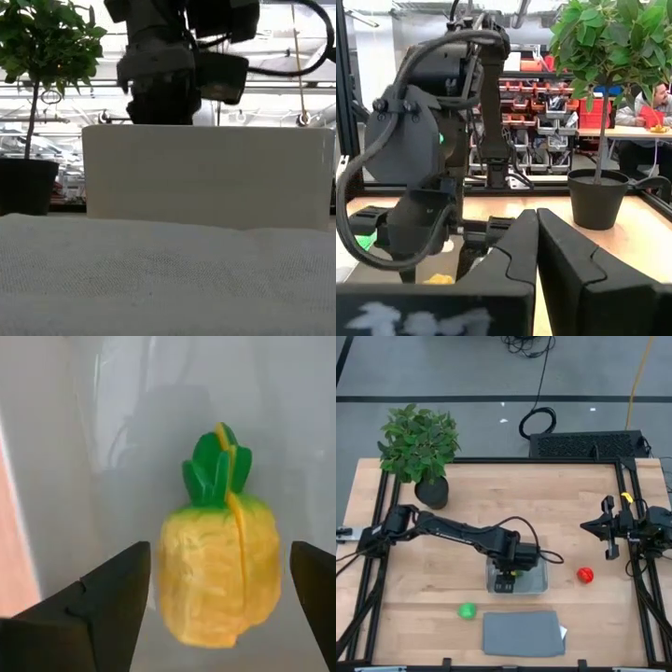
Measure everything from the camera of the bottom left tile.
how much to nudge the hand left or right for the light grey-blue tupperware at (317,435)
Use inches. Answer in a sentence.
Measured sideways from the fingers, the position of the light grey-blue tupperware at (317,435) is 1.7 inches to the right.
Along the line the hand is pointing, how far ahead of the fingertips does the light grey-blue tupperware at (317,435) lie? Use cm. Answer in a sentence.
In the gripper's forward direction, the gap from the tips to the light grey-blue tupperware at (317,435) measures 3.6 centimeters.
